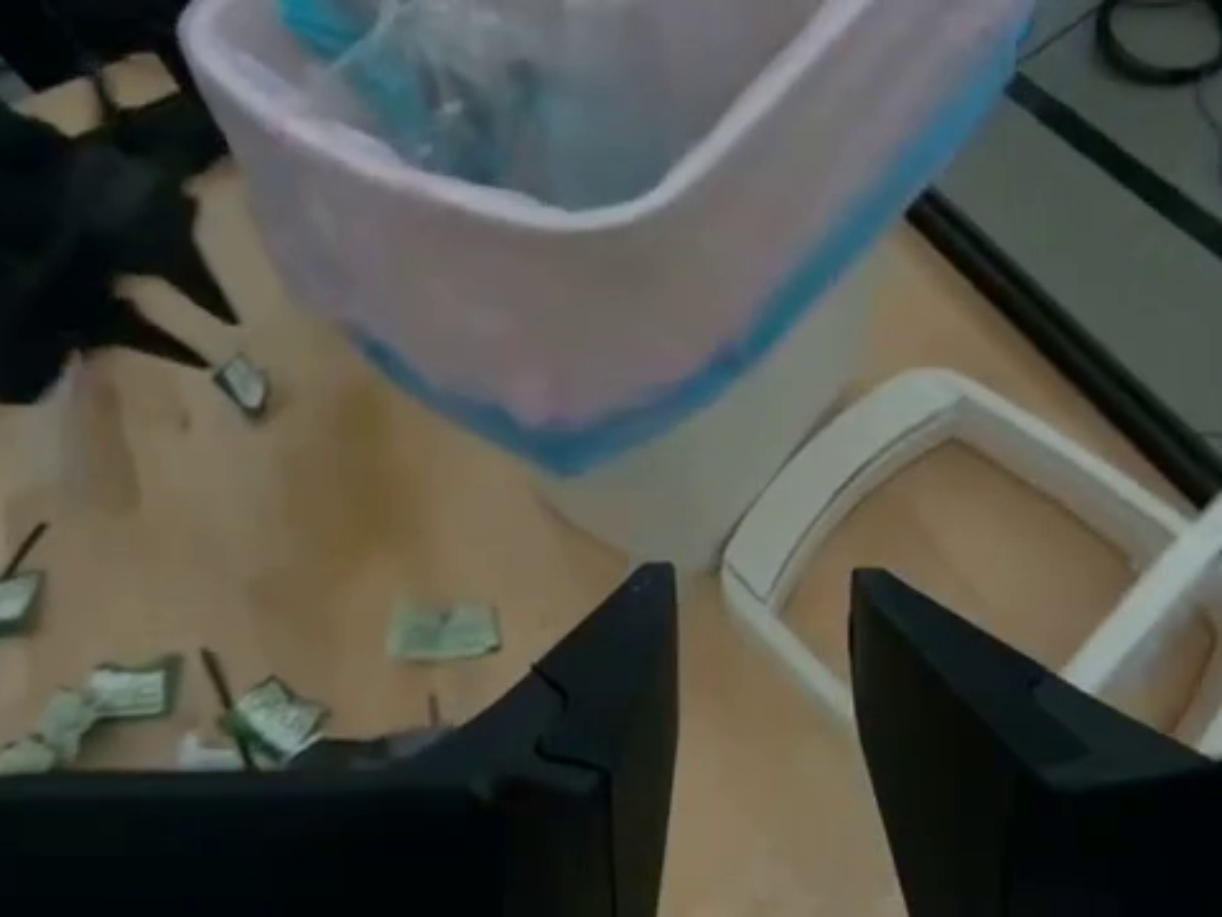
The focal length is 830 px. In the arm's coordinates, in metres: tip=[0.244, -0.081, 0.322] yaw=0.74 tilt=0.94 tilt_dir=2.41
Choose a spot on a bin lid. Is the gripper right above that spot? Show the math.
Bin lid: at (978, 551)
Where the gripper would land: (784, 875)
Error right in the picture ≈ 0.115 m
Error up in the picture ≈ 0.154 m
Picture right, in the arm's axes = (cos(yaw), sin(yaw)) = (cos(0.74), sin(0.74)) = (0.738, 0.674)
Picture up, in the arm's axes = (-sin(yaw), cos(yaw)) = (-0.674, 0.738)
Move = error right * picture right + error up * picture up = 0.115 * (0.738, 0.674) + 0.154 * (-0.674, 0.738) = (-0.019, 0.191) m
Goal = tip + move = (0.244, -0.081) + (-0.019, 0.191) = (0.225, 0.110) m
Distance to move = sqrt((-0.019)^2 + 0.191^2) = 0.192 m
Lined up (within 0.02 m)? 0.192 >= 0.02, so no
